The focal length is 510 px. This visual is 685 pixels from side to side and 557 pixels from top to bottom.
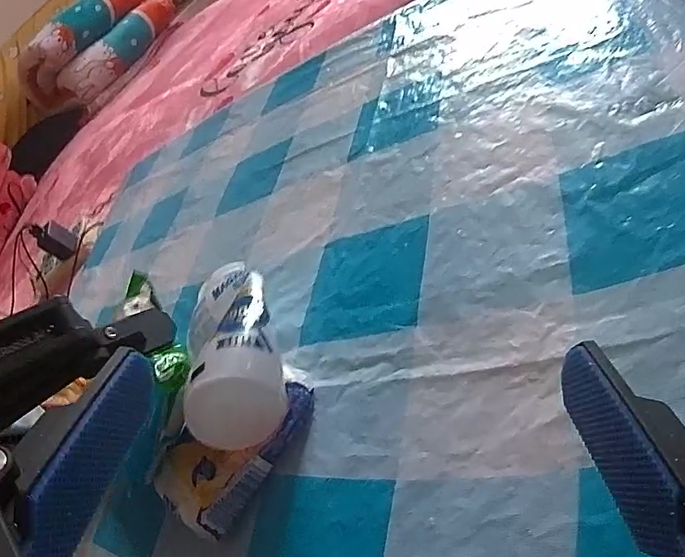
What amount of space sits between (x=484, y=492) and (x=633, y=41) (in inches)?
7.99

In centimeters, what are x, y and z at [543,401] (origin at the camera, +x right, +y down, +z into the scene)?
(5.8, 3.8, 13.9)

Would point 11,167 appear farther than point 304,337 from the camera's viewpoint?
Yes

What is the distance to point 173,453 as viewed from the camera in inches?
8.11

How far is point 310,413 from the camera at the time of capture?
19.1 centimetres

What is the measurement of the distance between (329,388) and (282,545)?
0.208 ft

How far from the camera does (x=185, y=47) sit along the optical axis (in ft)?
4.932

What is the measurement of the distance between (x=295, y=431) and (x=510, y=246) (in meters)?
0.107

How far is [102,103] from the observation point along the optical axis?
1.817 m

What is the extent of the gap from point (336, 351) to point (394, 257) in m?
0.046

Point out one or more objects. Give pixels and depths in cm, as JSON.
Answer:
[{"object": "white-and-yellow wrapper", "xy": [217, 481], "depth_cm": 18.1}, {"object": "bottle", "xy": [234, 365], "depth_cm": 16.9}]

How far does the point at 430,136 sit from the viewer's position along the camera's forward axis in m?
0.246

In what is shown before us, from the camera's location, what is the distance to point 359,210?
0.247 m

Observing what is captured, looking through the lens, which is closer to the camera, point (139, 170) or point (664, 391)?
point (664, 391)

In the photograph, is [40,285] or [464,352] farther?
[40,285]

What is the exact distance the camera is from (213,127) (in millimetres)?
459

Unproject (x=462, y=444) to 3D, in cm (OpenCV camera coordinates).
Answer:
(3.6, 5.1, 14.8)

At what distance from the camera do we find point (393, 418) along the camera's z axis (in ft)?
0.554
